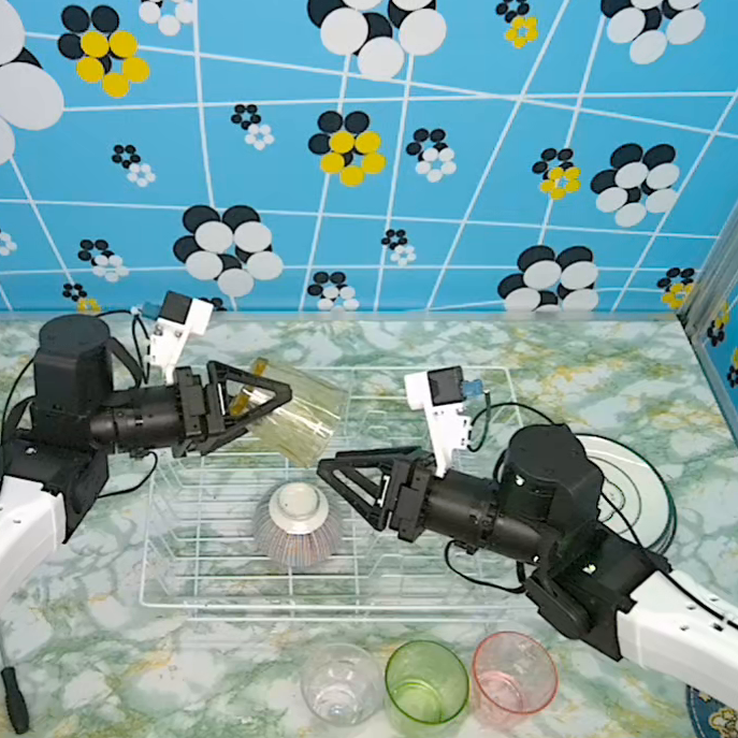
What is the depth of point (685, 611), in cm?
54.3
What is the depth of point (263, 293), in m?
1.236
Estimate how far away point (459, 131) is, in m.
1.033
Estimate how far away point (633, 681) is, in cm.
87.2
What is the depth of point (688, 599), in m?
0.550
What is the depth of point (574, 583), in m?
0.592
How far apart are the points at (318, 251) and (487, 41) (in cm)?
37.4
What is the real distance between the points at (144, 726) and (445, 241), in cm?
77.6
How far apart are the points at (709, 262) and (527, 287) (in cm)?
26.0
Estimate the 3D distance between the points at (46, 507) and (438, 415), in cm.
32.8
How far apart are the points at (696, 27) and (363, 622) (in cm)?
79.3
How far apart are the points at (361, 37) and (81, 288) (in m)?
0.564
